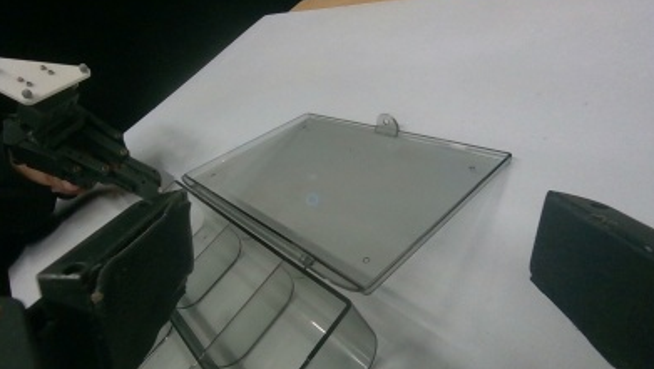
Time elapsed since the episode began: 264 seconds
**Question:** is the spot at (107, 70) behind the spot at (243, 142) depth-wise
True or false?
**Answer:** True.

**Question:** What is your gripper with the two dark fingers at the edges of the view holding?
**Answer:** Nothing, it's empty

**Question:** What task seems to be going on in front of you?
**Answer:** The robot seems to be handling a clear plastic container on a white table.

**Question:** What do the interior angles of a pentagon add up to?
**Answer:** The interior angles of a pentagon add up to 540 degrees.

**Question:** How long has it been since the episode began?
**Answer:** 264 seconds

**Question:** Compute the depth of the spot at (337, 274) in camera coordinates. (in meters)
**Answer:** Looks like 0.151 meters.

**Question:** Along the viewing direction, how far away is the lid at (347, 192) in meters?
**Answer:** 0.244 meters.

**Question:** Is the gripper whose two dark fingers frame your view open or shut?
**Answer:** Open

